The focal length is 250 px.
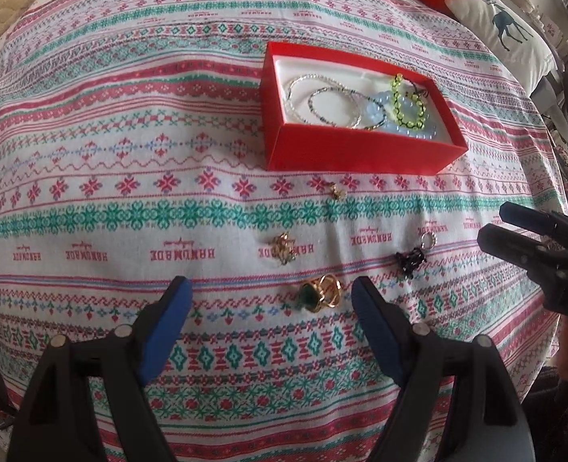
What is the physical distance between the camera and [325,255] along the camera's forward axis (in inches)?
6.88

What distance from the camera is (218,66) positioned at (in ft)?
0.619

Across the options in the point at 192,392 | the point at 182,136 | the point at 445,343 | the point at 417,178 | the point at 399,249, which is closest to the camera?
the point at 445,343

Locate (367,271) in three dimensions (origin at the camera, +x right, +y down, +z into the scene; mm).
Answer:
(62, 30, 175)

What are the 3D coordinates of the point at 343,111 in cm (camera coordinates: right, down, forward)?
(4.8, -9.3, 17.4)

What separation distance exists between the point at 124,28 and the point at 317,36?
254 millimetres

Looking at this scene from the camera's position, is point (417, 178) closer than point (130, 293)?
No

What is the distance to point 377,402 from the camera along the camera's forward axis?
0.139 metres

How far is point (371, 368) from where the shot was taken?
0.151 m

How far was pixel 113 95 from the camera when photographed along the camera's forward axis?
6.04 inches

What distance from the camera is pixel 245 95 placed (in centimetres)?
20.0

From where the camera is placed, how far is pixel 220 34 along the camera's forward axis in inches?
7.69

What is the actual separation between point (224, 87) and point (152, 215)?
0.135 meters

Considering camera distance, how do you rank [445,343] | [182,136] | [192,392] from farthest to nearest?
[182,136] > [192,392] > [445,343]

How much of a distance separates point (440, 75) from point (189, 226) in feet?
1.457

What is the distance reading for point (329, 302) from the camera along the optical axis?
16.6 cm

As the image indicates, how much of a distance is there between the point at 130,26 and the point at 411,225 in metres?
0.403

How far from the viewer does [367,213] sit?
0.626 feet

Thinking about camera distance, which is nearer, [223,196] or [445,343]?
[445,343]

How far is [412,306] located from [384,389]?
70 millimetres

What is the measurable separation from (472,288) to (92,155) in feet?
1.159

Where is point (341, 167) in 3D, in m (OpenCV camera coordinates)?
(0.047, -0.050, 0.191)

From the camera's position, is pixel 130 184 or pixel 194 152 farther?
pixel 194 152
